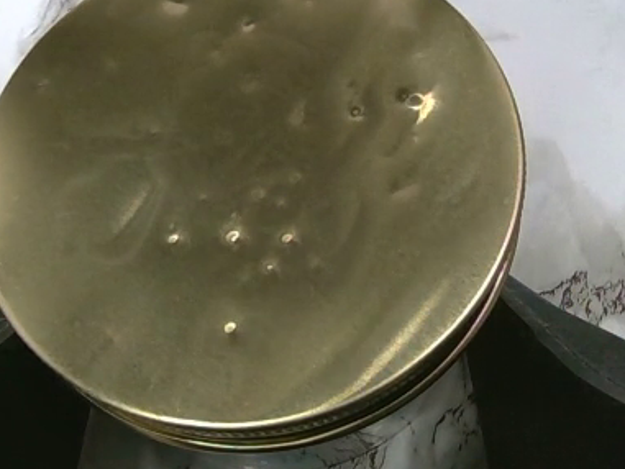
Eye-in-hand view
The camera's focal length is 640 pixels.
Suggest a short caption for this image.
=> Dented gold lid over a marbled surface
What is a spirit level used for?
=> It is used to check whether a surface is perfectly horizontal or vertical.
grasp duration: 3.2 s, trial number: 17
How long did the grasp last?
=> 3.2 s
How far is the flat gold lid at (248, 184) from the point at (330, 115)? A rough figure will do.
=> 16 mm
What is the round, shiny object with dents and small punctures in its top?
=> It is a gold-coloured metal lid.
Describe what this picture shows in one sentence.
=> A round, gold-coloured metal lid with dents and small holes in it is seen from above, over a white surface with dark marbled veining, with dark shapes at the lower edges.
